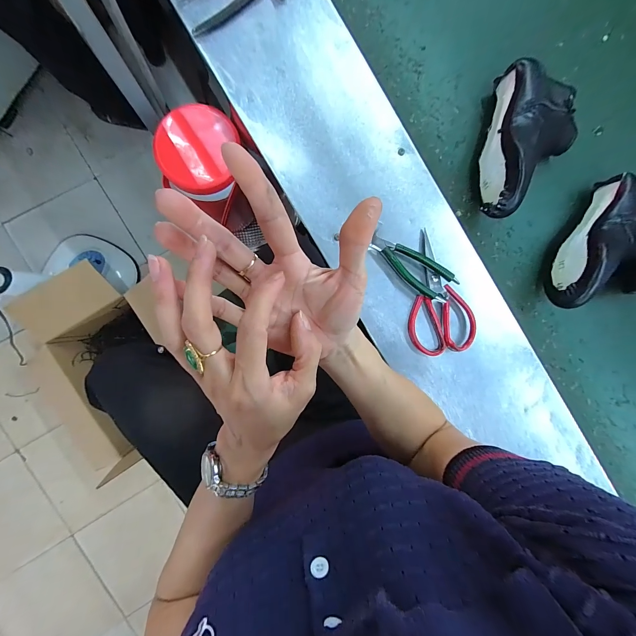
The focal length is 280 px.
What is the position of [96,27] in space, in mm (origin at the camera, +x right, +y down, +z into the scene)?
(-296, -389, 375)

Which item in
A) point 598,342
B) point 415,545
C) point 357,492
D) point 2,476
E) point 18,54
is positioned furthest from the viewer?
point 2,476

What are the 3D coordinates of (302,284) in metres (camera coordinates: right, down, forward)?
(-0.011, -0.024, 0.203)

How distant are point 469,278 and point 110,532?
5.322 feet

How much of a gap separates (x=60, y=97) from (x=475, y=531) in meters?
1.73

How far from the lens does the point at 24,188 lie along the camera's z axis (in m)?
1.15

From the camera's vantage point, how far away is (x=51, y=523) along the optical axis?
1.16 m

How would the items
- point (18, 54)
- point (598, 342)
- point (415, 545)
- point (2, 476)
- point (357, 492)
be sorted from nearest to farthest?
point (415, 545), point (357, 492), point (598, 342), point (18, 54), point (2, 476)

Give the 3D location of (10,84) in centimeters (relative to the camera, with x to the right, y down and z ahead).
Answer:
(-109.9, -83.4, 100.1)

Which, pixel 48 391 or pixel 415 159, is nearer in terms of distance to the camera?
pixel 415 159

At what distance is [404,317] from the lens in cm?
46.7

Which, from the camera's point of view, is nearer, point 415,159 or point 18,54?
point 415,159

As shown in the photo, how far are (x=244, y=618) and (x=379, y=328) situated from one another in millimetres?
363

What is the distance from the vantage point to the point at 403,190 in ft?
1.54

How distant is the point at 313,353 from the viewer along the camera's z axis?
201 millimetres

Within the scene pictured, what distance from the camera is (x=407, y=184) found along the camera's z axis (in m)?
0.47

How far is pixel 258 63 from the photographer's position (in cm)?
45.1

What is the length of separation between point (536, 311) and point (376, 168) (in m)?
0.40

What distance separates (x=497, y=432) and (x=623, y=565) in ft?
1.28

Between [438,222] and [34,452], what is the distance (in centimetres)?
168.5

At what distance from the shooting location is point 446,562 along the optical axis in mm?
166

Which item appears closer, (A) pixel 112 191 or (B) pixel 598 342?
(B) pixel 598 342

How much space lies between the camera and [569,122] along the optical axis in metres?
0.47
